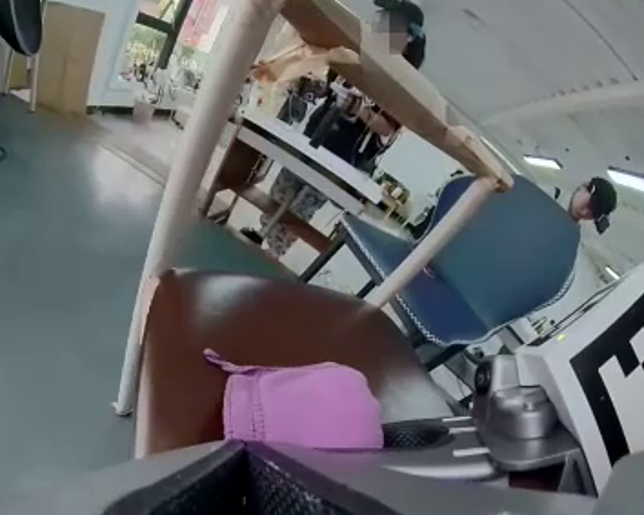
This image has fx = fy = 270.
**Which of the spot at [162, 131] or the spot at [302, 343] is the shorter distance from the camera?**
spot at [302, 343]

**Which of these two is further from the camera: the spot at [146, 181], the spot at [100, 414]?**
spot at [146, 181]

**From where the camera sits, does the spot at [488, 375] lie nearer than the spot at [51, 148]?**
yes

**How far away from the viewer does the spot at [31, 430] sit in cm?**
23.8

